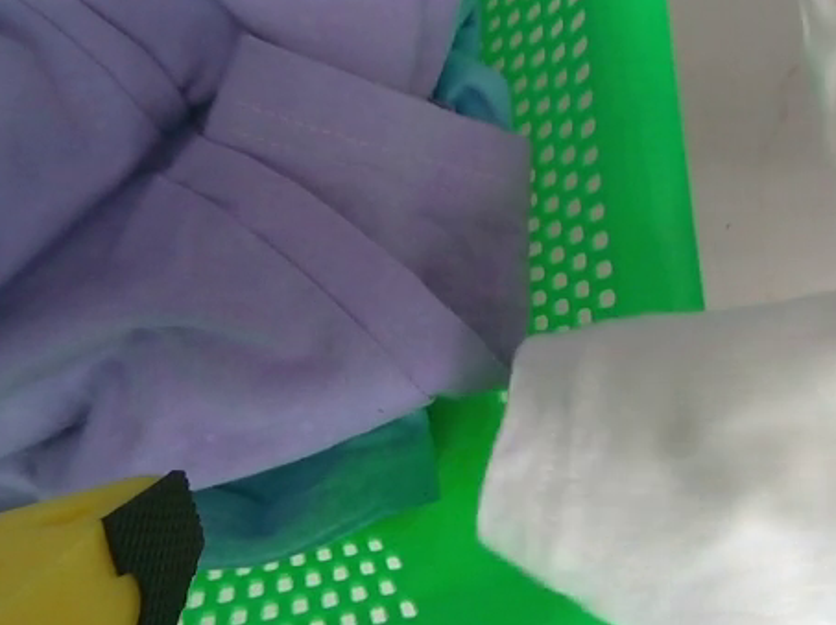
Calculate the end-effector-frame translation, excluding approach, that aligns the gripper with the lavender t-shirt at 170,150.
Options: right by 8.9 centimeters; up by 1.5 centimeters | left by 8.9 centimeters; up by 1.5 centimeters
left by 8.9 centimeters; up by 1.5 centimeters
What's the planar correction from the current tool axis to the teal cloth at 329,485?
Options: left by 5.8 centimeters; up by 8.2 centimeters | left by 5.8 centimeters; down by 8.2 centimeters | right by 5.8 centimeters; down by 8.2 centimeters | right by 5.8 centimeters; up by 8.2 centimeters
left by 5.8 centimeters; down by 8.2 centimeters
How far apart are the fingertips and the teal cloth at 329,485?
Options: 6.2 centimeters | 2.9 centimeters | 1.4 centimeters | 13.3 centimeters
13.3 centimeters
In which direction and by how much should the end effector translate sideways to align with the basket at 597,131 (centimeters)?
Right by 1.7 centimeters.
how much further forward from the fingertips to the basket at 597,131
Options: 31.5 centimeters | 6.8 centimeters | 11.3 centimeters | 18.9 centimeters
11.3 centimeters
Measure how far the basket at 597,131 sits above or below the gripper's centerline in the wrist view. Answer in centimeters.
Up by 1.6 centimeters.
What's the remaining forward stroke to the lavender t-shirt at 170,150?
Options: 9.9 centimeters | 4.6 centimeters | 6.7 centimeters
9.9 centimeters
